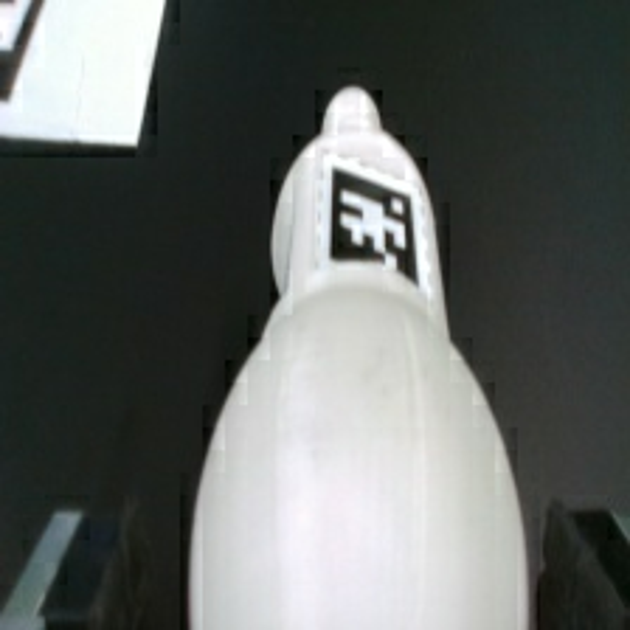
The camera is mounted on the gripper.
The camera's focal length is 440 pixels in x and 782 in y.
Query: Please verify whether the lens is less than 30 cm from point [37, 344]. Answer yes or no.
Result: yes
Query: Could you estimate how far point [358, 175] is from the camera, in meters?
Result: Estimated at 0.107 m.
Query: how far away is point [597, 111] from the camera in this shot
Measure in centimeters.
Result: Its depth is about 19.3 cm.
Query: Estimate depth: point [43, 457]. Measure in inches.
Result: Roughly 4.7 in.
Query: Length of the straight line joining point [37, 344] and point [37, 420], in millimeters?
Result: ~15 mm
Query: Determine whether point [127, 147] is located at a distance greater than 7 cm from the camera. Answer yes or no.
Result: yes
